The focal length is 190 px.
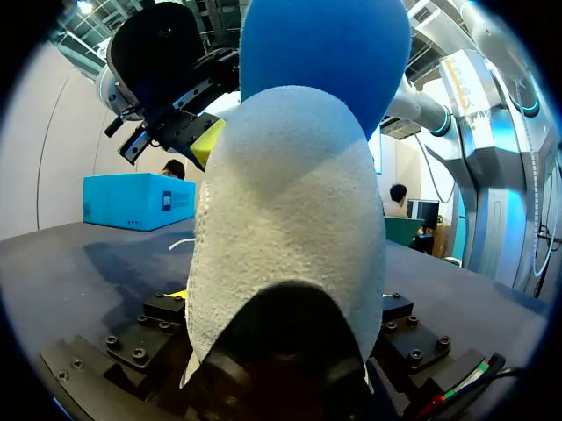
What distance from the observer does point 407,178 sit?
7.400 ft

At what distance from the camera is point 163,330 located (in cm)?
5.6

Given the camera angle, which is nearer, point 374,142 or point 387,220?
point 387,220

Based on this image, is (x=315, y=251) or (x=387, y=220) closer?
(x=315, y=251)

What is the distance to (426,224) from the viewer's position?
1855 mm

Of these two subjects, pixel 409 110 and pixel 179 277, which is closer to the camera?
pixel 179 277

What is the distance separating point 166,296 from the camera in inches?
3.13

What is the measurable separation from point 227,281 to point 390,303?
8.3 centimetres

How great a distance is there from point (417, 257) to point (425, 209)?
7.389ft

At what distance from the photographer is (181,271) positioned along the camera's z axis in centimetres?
19.9

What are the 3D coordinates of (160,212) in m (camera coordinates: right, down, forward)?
(-0.317, -0.005, 0.422)

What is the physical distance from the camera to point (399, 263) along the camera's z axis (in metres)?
0.276

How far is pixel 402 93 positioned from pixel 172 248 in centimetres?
63.6

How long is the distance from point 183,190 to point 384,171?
2.317 m

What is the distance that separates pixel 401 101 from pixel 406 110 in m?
0.040

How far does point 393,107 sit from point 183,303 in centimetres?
57.2

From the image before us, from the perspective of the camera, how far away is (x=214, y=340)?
0.048m

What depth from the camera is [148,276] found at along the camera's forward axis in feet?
0.544

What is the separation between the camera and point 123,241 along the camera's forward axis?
0.852 ft

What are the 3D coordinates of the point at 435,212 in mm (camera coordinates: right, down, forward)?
(1926, -25, 1701)

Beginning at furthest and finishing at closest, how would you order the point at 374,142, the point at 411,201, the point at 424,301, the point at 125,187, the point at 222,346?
the point at 411,201 → the point at 374,142 → the point at 125,187 → the point at 424,301 → the point at 222,346

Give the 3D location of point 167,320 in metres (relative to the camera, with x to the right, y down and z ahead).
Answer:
(-0.052, 0.049, 0.064)

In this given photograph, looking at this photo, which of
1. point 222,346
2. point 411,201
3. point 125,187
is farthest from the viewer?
point 411,201
